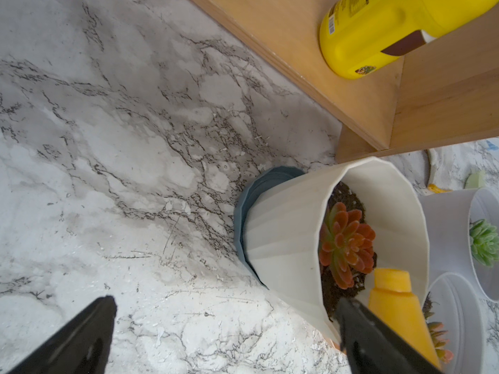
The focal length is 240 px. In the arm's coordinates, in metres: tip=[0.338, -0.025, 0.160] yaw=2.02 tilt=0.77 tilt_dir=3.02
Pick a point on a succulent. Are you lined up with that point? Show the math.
Succulent: pixel (483, 237)
Where the gripper would land, going straight down: (154, 256)
Offset right in the image ≈ 0.380 m
Offset up in the image ≈ 0.010 m
Image right, in the arm's axes = (cos(yaw), sin(yaw)) = (cos(2.02), sin(2.02)) = (-0.434, 0.901)
Image up, in the arm's axes = (-sin(yaw), cos(yaw)) = (-0.901, -0.434)
Move = offset right × image right + offset up × image up = 0.380 × (-0.434, 0.901) + 0.010 × (-0.901, -0.434) = (-0.174, 0.338) m
Target = tip + move = (0.338, -0.025) + (-0.174, 0.338) = (0.164, 0.313) m
Length of the move = √((-0.174)² + 0.338²) = 0.380 m
Lined up (within 0.02 m)? 0.380 ≥ 0.02, so no
